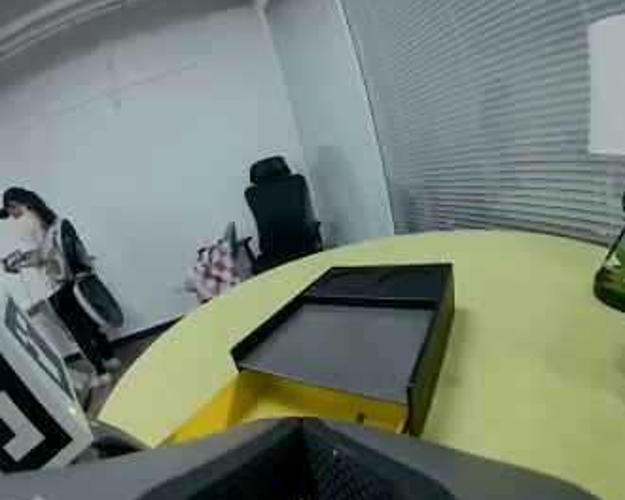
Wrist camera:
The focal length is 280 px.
1. What distance is the black box at pixel <351, 338> from the camera at?
a. 0.7ft
b. 1.0ft
b. 1.0ft
2. Camera distance of the spot at pixel <357, 383>?
a. 1.2ft
b. 0.8ft
c. 1.9ft
d. 3.0ft
b. 0.8ft
3. Can you estimate how far the black box at pixel <351, 338> is from the spot at pixel <203, 31>?
a. 17.1ft
b. 9.0ft
b. 9.0ft
4. Give me the depth of the spot at pixel <249, 165>.
a. 4.1ft
b. 7.5ft
b. 7.5ft
